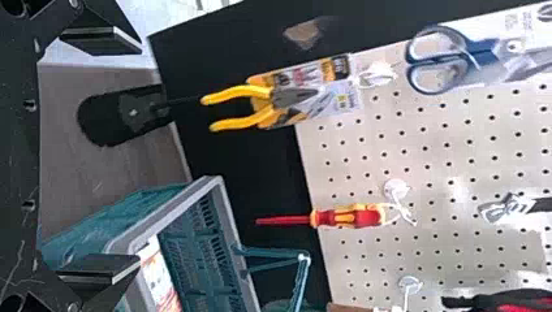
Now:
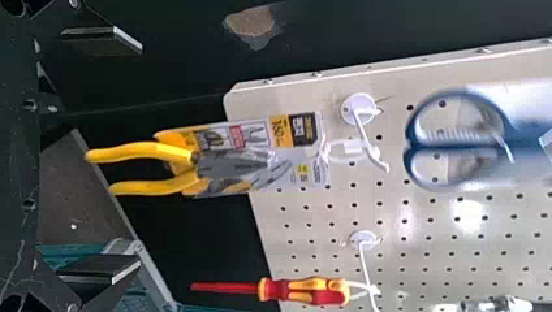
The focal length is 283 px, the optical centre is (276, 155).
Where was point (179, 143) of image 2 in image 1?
[261, 85]
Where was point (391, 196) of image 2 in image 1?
[412, 144]
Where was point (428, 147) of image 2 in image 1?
[421, 61]
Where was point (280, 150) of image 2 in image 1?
[326, 84]
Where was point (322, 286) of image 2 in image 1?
[361, 208]
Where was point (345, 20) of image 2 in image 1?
[365, 23]
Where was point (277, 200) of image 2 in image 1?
[323, 155]
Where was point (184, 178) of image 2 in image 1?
[261, 112]
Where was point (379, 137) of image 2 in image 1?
[396, 93]
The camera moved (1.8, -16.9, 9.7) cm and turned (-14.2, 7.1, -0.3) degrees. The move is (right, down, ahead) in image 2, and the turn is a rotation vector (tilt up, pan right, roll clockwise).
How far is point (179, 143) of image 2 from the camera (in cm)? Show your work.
Same point in image 1: (261, 85)
Lens distortion: small
Without the rotation = (261, 85) rotated by (14.2, -7.1, 0.3) degrees = (222, 2)
Parallax in y = 2 - 143 = -141 px
Pixels from centre = 2 - 155 = -153 px
Depth = (focal length × move down - pixels from centre × move ahead) / parallax = (283 × (-16.9) - (-153) × 9.7) / (-141) = (-4782.7 - (-1484.1)) / (-141) = -3298.6 / (-141) = 23.4 cm
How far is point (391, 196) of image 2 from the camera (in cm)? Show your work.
Same point in image 1: (412, 144)
Lens distortion: small
Without the rotation = (412, 144) rotated by (14.2, -7.1, 0.3) degrees = (376, 75)
Parallax in y = 75 - 196 = -121 px
Pixels from centre = 75 - 155 = -80 px
Depth = (focal length × move down - pixels from centre × move ahead) / parallax = (283 × (-16.9) - (-80) × 9.7) / (-121) = (-4782.7 - (-776)) / (-121) = -4006.7 / (-121) = 33.1 cm
